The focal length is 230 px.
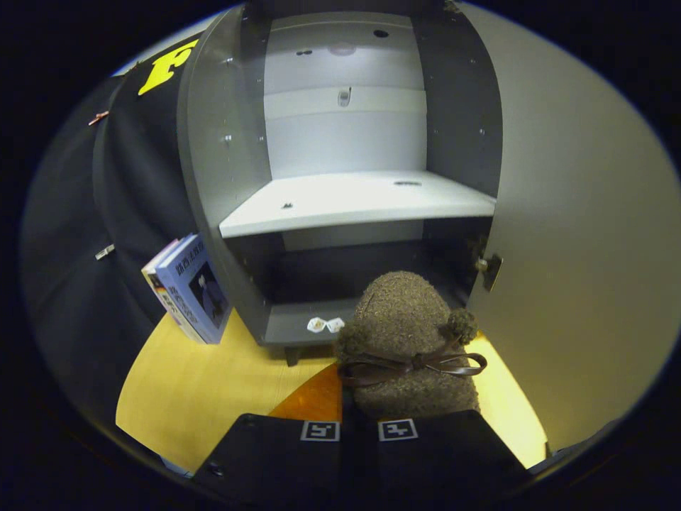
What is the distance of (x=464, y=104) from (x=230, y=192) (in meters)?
0.362

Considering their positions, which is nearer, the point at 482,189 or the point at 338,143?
the point at 482,189

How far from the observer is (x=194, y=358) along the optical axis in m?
0.396

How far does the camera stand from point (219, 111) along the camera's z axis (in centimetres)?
19.3

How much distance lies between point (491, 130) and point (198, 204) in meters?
0.345

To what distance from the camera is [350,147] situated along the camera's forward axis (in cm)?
43.2

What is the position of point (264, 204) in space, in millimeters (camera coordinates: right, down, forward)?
(-97, -76, 281)

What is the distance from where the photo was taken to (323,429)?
0.061m

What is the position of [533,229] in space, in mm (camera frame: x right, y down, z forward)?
(196, -34, 177)

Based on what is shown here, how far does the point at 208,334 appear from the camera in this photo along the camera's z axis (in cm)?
42.4

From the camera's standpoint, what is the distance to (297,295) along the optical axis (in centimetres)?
39.6

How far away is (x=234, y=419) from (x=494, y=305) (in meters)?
0.471

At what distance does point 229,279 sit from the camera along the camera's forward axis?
0.239 m

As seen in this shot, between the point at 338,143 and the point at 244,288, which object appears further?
the point at 338,143

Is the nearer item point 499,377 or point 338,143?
point 499,377

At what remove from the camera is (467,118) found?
0.811ft

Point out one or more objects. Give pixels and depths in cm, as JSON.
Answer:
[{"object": "tabletop", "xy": [213, 383], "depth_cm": 34.3}]

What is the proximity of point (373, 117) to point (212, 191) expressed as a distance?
36.6cm
